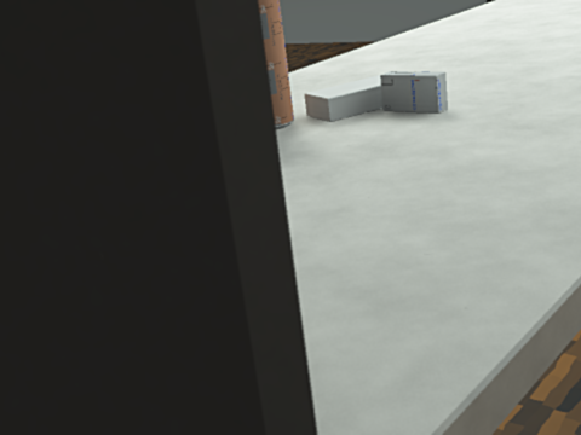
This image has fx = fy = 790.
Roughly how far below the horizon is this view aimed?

about 20°

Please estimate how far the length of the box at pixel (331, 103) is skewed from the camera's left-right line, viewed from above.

about 30°

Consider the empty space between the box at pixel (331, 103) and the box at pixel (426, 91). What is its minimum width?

about 0.004 m

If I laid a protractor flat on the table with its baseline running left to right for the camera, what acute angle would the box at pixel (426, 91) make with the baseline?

about 41°

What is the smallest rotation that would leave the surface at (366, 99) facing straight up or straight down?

about 90°

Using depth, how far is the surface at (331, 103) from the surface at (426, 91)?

about 0.094 m

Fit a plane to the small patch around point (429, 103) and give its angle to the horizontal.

about 90°

